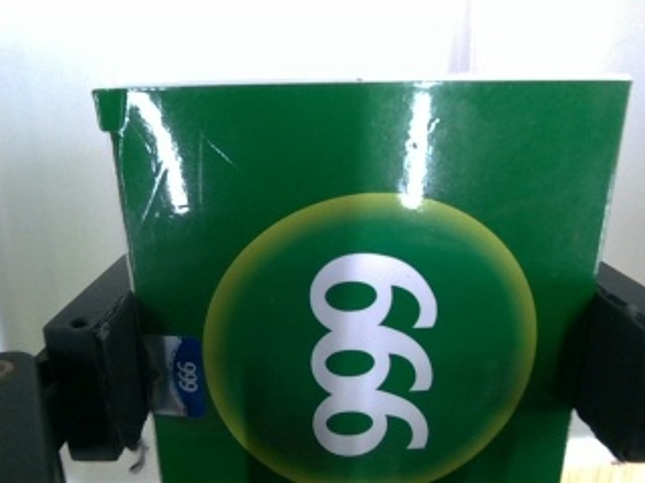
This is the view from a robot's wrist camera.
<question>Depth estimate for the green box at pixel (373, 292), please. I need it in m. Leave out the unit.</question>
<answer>0.072</answer>
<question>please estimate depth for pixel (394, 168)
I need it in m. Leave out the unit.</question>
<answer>0.067</answer>
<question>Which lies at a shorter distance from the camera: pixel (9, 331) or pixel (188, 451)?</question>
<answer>pixel (188, 451)</answer>
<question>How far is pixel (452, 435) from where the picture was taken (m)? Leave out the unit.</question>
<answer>0.079</answer>
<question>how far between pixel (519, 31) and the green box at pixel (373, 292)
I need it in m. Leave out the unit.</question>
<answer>0.197</answer>
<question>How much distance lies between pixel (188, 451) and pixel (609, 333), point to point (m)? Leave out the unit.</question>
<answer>0.076</answer>
